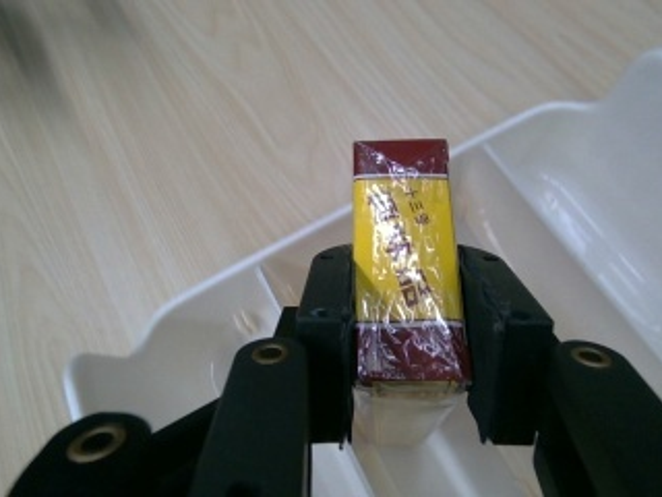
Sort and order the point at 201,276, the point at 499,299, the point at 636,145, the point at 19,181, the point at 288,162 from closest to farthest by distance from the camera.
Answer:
the point at 499,299 < the point at 636,145 < the point at 201,276 < the point at 288,162 < the point at 19,181

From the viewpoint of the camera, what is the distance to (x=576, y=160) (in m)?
0.22

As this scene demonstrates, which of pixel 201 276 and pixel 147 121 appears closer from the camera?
pixel 201 276

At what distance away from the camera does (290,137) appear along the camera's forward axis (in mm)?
278

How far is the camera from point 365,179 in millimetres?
101

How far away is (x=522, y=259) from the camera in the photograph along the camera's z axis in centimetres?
22.2

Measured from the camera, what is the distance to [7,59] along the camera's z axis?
0.34 meters

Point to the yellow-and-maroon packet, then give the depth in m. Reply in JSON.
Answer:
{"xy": [408, 272], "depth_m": 0.088}

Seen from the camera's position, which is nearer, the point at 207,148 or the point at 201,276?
the point at 201,276

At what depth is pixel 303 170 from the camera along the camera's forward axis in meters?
0.27

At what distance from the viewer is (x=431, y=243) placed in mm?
91

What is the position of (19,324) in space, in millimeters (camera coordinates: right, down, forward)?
(-169, 41, 255)

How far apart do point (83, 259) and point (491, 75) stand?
0.877 feet

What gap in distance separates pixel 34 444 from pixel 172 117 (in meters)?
0.20

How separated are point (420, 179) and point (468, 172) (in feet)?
0.40

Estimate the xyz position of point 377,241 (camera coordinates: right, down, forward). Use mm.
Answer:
(10, -2, 92)

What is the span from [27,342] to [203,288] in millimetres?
130

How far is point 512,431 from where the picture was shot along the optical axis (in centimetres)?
7.4
